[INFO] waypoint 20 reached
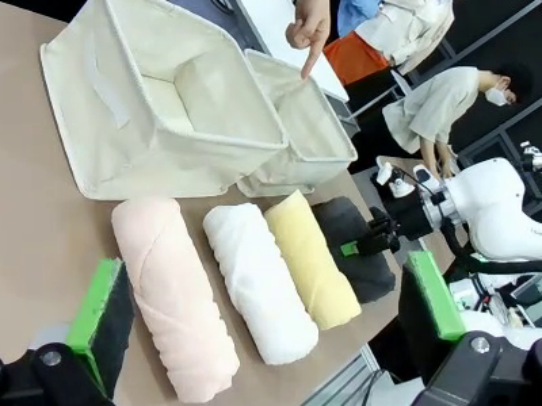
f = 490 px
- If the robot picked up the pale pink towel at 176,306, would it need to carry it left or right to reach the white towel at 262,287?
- Right
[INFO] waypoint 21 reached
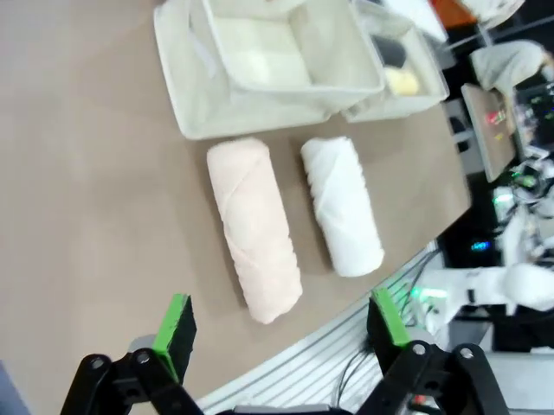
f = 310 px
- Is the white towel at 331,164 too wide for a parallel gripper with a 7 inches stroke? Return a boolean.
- False
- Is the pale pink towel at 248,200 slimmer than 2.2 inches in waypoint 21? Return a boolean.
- False
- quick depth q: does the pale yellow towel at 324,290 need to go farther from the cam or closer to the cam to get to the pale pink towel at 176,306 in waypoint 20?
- Closer
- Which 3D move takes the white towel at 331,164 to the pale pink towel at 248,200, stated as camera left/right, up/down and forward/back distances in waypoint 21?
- 4.3 inches to the left; 2.1 inches down; 3.5 inches back
